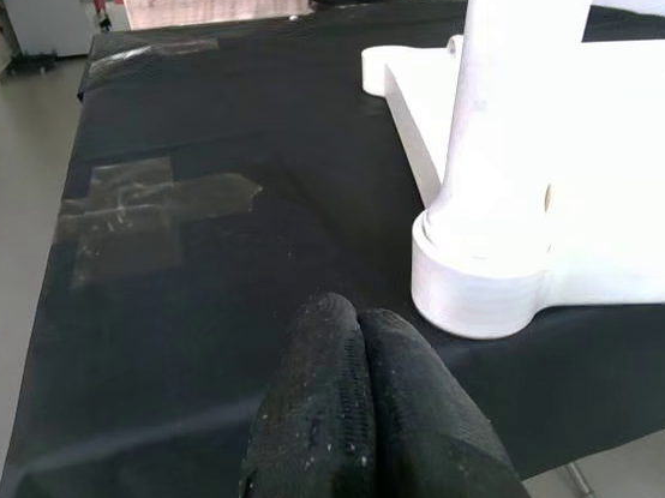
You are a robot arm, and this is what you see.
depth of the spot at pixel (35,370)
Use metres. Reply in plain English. Around 0.215m.
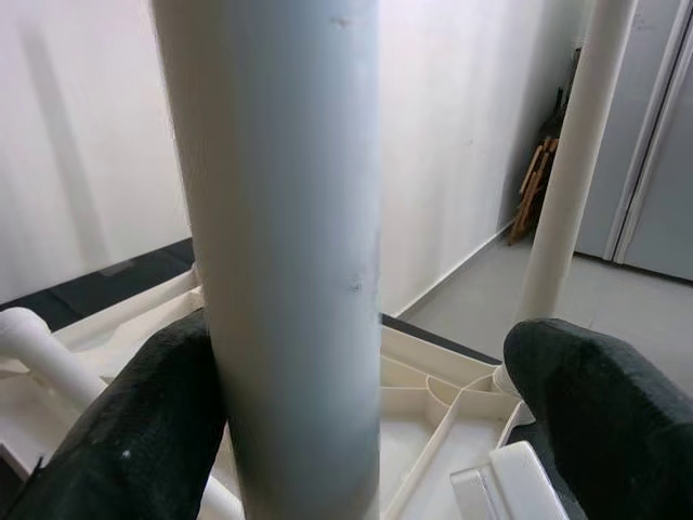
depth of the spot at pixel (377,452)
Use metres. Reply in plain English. Around 0.085m.
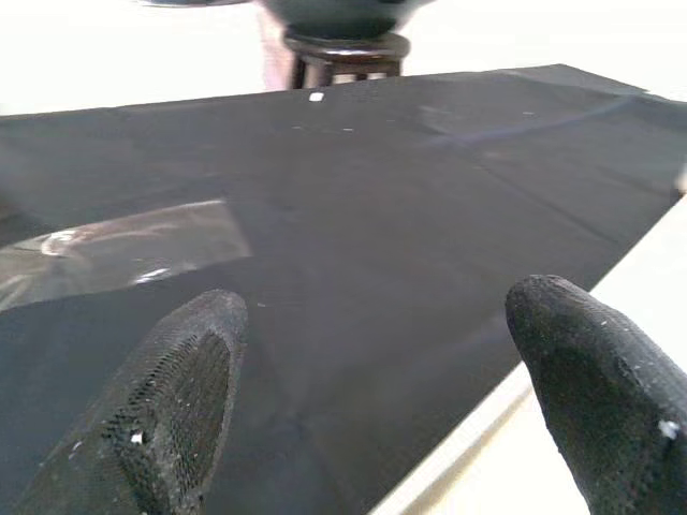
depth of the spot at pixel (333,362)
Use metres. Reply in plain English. Around 0.185m.
